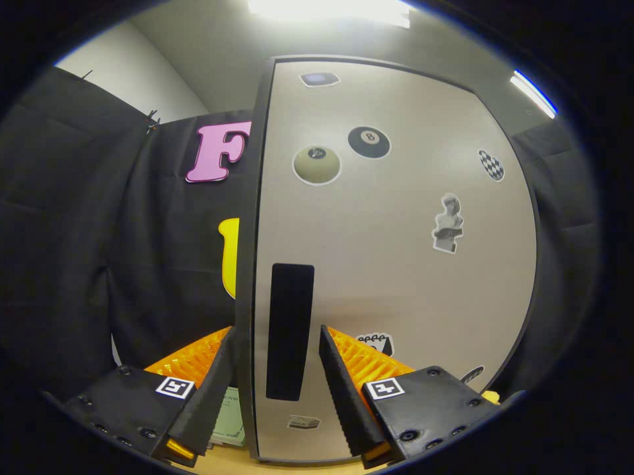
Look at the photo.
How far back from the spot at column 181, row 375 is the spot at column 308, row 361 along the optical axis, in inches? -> 3.2 inches.
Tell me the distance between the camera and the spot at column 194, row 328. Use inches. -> 21.5 inches.
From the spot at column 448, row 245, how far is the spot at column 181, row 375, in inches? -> 8.7 inches.
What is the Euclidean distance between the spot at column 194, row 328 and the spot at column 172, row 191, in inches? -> 22.0 inches.
